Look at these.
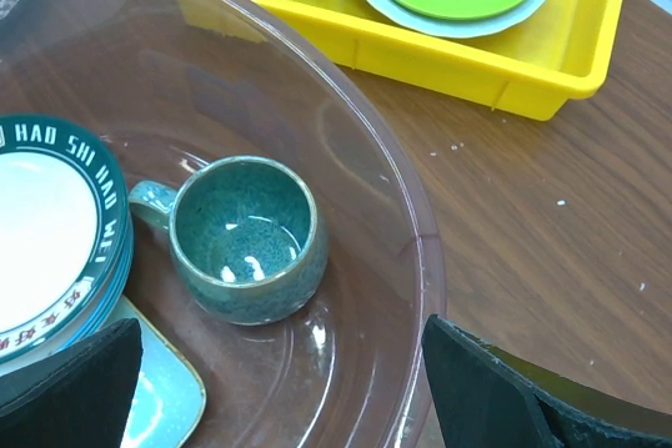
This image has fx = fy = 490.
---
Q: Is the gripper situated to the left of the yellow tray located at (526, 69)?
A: yes
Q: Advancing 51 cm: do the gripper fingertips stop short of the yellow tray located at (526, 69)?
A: no
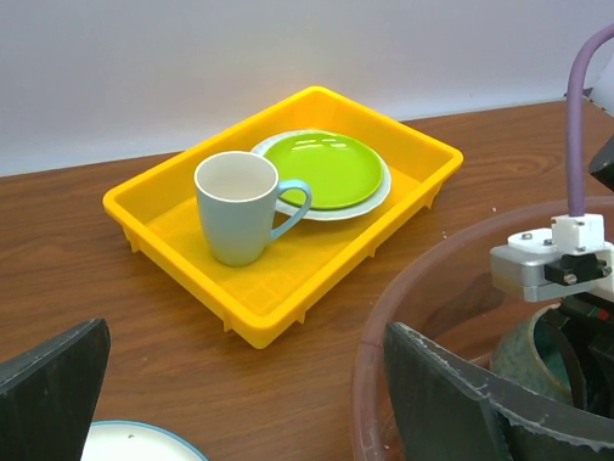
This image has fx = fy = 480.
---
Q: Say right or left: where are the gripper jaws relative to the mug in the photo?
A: right
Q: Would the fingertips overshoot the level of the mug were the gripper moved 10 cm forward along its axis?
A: no
